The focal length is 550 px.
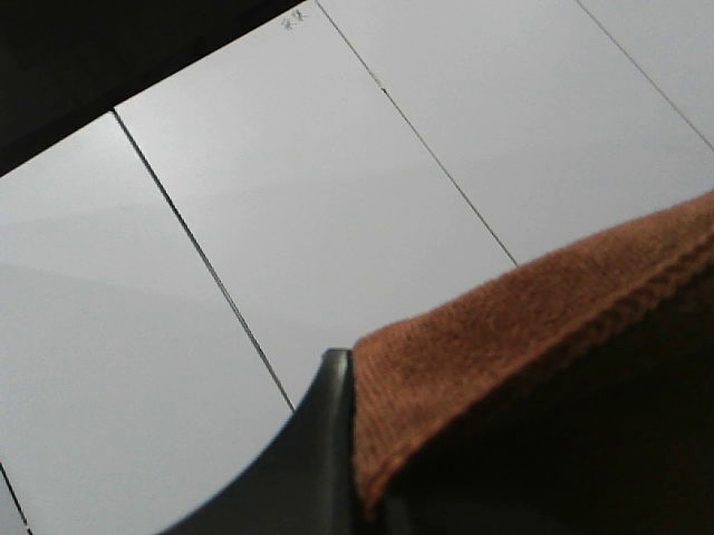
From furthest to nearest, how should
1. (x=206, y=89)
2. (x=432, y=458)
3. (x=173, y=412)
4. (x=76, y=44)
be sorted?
(x=76, y=44)
(x=206, y=89)
(x=173, y=412)
(x=432, y=458)

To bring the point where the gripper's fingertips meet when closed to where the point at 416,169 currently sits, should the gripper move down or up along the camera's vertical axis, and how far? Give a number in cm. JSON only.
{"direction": "up", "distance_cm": 14.5}

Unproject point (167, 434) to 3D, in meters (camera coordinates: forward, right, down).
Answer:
(0.717, -0.242, 0.247)

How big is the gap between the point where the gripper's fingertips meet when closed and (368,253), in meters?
0.679

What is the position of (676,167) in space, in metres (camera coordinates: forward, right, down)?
(0.858, 0.497, -0.117)

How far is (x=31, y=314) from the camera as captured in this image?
2.517 feet

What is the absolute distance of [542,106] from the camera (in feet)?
2.918

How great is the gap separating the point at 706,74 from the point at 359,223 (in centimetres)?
63.4

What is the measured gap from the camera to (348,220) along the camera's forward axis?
32.14 inches

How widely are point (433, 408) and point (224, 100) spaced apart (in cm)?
86.0

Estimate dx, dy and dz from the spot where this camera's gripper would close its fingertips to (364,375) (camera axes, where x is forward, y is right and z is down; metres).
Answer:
(-0.019, 0.002, -0.007)

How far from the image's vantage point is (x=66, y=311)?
76.9 cm

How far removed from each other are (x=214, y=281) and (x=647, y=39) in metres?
0.813

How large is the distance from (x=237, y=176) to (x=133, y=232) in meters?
0.170

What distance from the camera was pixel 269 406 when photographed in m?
0.730

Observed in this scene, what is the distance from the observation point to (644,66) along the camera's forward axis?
0.919 meters

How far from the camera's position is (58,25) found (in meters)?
2.077

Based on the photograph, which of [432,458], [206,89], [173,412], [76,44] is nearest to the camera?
[432,458]

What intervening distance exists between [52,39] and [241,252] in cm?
176.3

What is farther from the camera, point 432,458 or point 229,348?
point 229,348

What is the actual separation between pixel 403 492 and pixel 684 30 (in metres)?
1.109

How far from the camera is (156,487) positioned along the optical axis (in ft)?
2.284

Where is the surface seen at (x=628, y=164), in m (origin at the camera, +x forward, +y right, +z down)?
(0.858, 0.423, -0.122)

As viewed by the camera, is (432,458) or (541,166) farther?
(541,166)

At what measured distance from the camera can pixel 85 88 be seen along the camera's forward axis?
2.038 meters

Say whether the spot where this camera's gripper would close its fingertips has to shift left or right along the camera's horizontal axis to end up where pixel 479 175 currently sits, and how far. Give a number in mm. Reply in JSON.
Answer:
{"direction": "right", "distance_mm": 191}

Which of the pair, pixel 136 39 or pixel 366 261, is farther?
pixel 136 39
